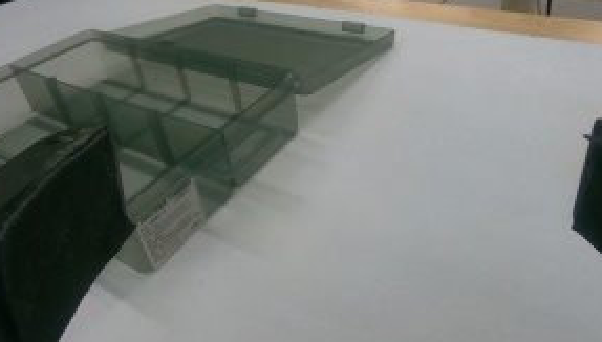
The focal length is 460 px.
* **camera-to-pixel <305, 5> distance:** 0.491 meters
* **distance camera to pixel <483, 99>:** 0.289 meters
* **pixel <259, 210> compared to pixel <345, 5>, nearer:** pixel <259, 210>
* **estimated depth of pixel <183, 15>:** 0.432 meters
* **direct distance pixel <345, 5>–pixel <305, 5>:** 0.044 meters
* **pixel <592, 166> distance from lens:** 0.078 meters
* **pixel <250, 252> depth:** 0.214 meters
